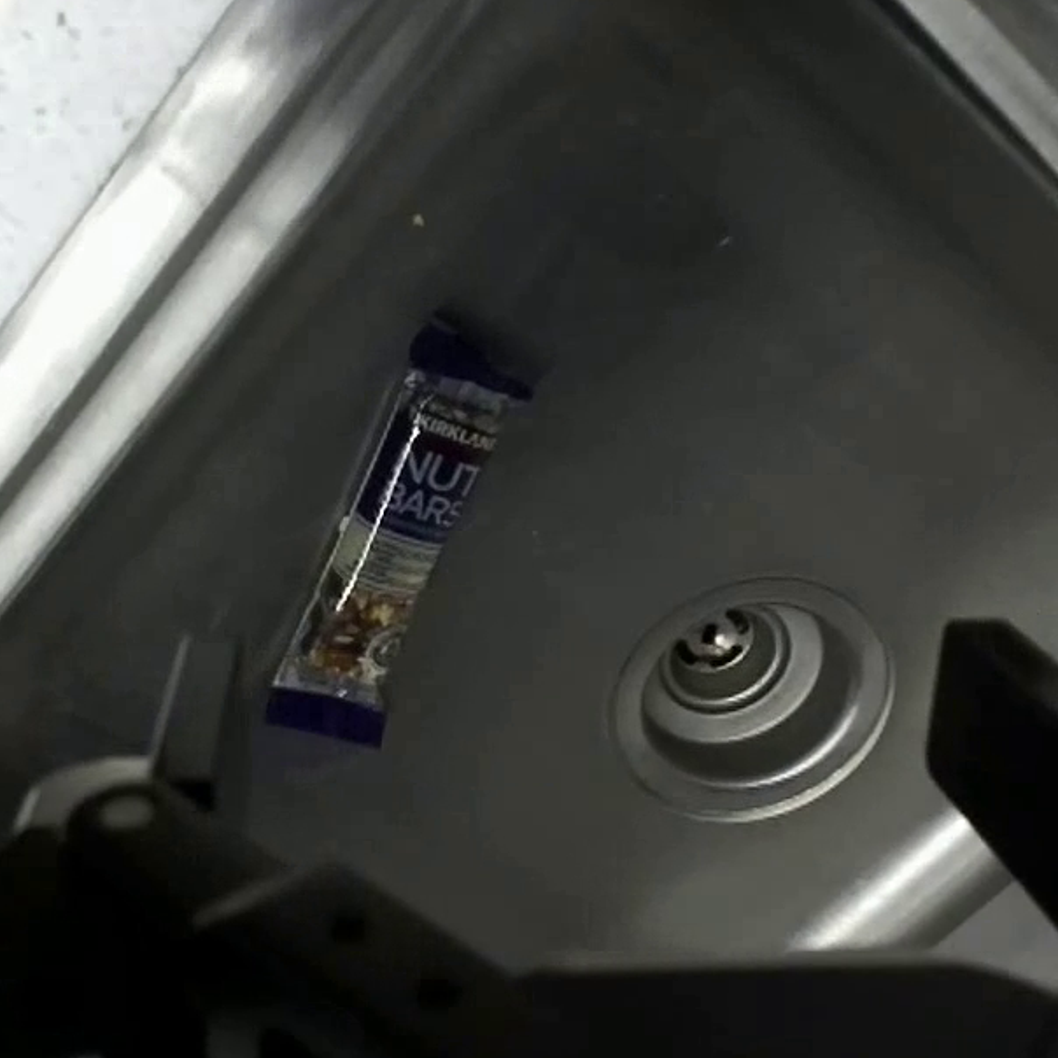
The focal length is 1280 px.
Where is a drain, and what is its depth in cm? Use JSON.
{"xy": [752, 682], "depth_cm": 53.9}
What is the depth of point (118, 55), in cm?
27.0
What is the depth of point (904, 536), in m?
0.488
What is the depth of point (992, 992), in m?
0.091
